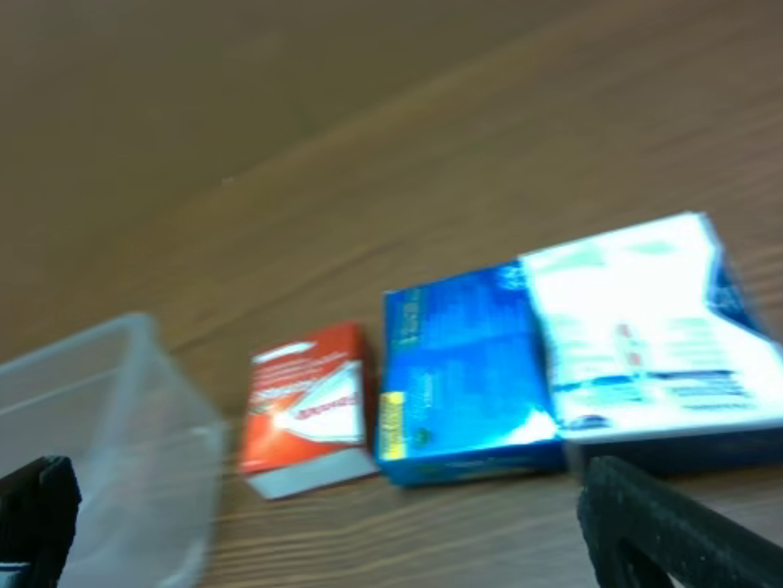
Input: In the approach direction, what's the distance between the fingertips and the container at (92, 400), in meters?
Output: Roughly 0.223m ahead of the tips.
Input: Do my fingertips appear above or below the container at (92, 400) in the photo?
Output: The fingertips appear below the container at (92, 400) in the photo.
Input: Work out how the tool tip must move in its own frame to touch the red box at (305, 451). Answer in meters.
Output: The gripper should go 0.009m left, 0.108m down and 0.132m forward.
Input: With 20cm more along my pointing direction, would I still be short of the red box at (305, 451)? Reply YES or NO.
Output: NO
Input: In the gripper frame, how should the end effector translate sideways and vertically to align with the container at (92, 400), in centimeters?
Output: It's 15.8cm left and 14.5cm down.
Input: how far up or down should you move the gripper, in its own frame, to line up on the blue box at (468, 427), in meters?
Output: It's 0.076m down in the gripper's frame.
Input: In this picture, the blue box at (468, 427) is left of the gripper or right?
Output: The answer is right.
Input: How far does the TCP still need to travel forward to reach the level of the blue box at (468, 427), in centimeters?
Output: The blue box at (468, 427): 11.2cm.
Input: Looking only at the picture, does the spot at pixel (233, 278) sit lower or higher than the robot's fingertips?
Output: In the picture, the spot at pixel (233, 278) appears higher than the robot's fingertips.
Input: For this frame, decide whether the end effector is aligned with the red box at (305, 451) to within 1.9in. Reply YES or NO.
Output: NO
